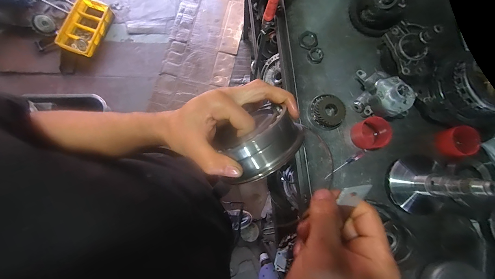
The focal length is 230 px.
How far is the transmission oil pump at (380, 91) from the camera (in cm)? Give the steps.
Endpoints: (352, 102), (414, 102)
Physical size ≈ 13.8 cm
Size in pixels = 414 - 352 = 62 px
Distance from the camera = focal length · physical size / size in pixels = 230 · 13.8 / 62 = 51.2 cm
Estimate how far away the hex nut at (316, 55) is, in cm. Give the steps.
Endpoints: (315, 47), (315, 64)
Physical size ≈ 4.0 cm
Size in pixels = 64 - 47 = 17 px
Distance from the camera = focal length · physical size / size in pixels = 230 · 4.0 / 17 = 54.1 cm
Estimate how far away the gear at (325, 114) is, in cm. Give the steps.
Endpoints: (309, 111), (345, 111)
Physical size ≈ 8.4 cm
Size in pixels = 345 - 309 = 36 px
Distance from the camera = focal length · physical size / size in pixels = 230 · 8.4 / 36 = 53.7 cm
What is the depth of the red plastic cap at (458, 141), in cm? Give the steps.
Endpoints: (434, 141), (481, 141)
Physical size ≈ 10.4 cm
Size in pixels = 481 - 434 = 47 px
Distance from the camera = focal length · physical size / size in pixels = 230 · 10.4 / 47 = 50.9 cm
